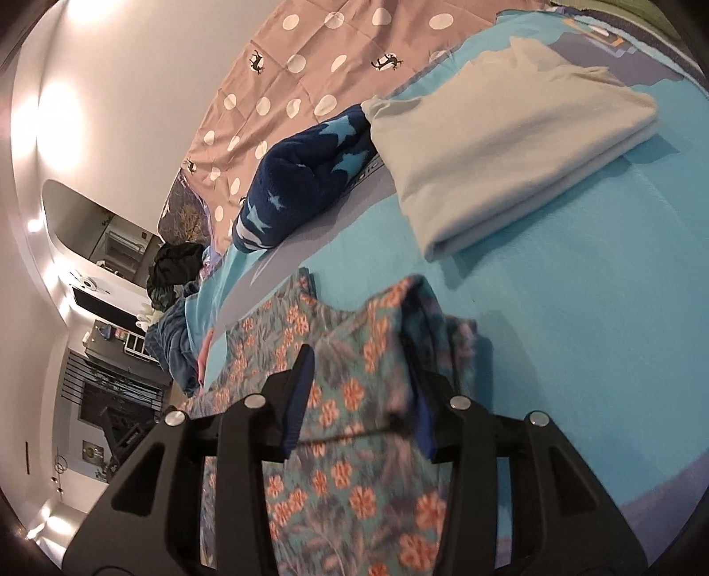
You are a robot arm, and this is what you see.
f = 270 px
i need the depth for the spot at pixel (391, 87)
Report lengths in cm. 49.4 centimeters
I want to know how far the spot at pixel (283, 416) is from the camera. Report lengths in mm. 74 millimeters
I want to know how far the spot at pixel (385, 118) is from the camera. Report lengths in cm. 26.9 centimeters
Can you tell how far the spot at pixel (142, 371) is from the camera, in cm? 337.3 centimeters
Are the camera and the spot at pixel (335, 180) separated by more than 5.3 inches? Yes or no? yes
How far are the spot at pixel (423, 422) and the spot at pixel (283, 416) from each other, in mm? 44 millimeters
